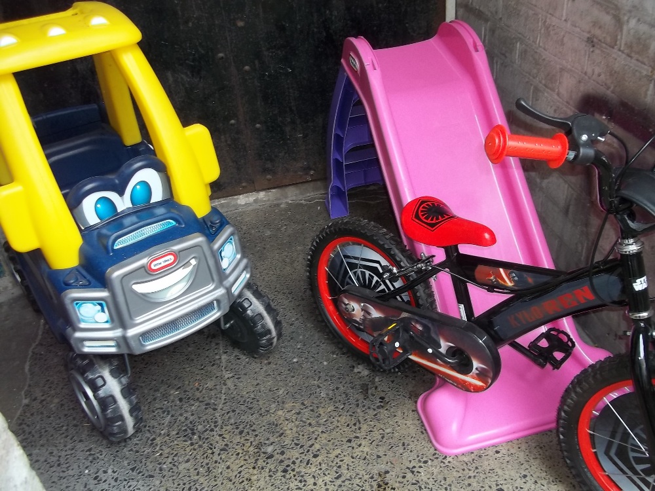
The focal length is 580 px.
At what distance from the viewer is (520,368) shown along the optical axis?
5.93ft

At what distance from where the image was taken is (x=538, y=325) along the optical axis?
4.87 ft

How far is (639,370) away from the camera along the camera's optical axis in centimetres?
122

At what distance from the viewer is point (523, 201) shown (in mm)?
1934

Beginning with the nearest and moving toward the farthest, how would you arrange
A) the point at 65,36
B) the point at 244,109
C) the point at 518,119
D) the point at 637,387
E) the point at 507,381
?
1. the point at 637,387
2. the point at 65,36
3. the point at 507,381
4. the point at 518,119
5. the point at 244,109

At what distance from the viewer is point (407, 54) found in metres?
2.18

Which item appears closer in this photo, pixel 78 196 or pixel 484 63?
pixel 78 196

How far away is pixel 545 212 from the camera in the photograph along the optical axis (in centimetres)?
214

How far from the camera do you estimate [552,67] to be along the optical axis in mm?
1894

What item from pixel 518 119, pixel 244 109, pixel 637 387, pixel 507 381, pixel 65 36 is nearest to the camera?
pixel 637 387

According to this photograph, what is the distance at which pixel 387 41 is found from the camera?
262cm

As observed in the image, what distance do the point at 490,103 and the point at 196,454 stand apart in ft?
5.01

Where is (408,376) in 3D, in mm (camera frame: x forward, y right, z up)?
(1977, 277, -448)

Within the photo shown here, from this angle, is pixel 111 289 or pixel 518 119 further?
pixel 518 119

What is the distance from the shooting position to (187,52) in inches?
96.4

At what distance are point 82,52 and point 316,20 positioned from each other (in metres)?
1.25

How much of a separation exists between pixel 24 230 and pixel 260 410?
0.92 m

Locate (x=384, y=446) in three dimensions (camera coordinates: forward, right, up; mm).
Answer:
(1765, 173, -614)

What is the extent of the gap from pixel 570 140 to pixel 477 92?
0.99 meters

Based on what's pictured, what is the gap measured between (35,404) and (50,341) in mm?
316

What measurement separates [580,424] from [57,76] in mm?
2283

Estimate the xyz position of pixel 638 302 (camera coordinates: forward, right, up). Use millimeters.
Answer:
(1194, 645, -117)

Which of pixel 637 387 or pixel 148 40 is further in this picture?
pixel 148 40
